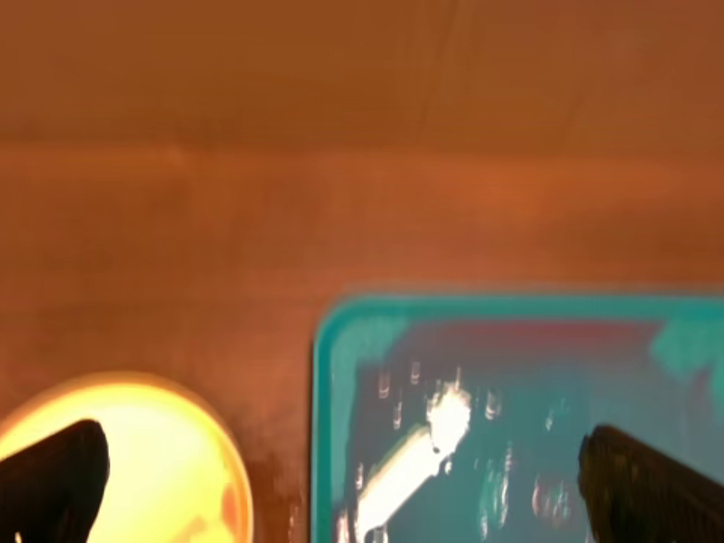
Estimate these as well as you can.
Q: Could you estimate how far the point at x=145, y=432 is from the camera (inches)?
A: Measured from the camera, the point at x=145, y=432 is 13.4 inches away.
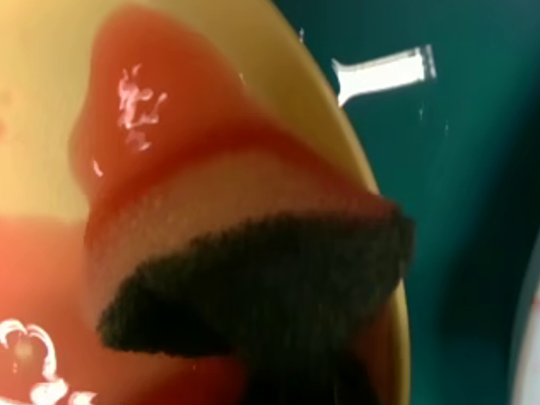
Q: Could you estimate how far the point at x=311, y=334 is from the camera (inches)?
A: Measured from the camera, the point at x=311, y=334 is 3.5 inches away.
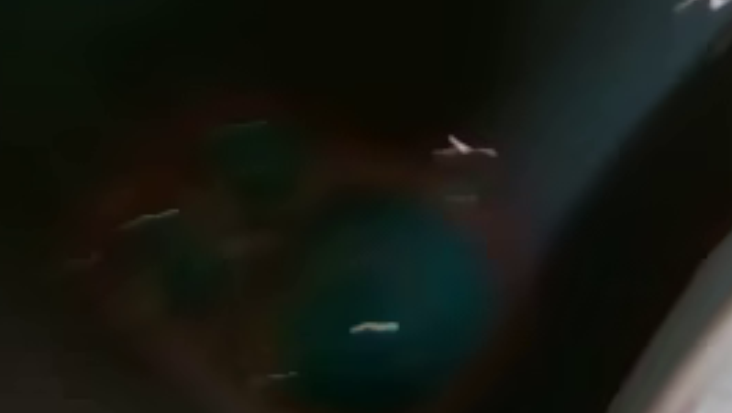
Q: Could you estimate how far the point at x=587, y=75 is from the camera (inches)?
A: Measured from the camera, the point at x=587, y=75 is 2.6 inches away.
